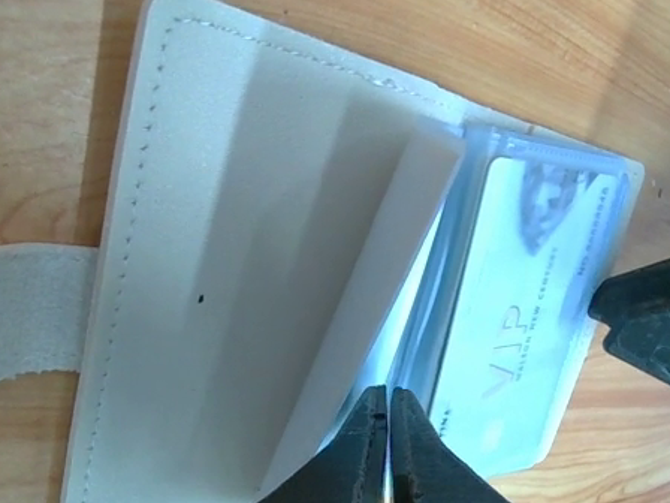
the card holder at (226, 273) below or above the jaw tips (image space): above
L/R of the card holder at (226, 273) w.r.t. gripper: left
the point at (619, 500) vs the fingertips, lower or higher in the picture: lower
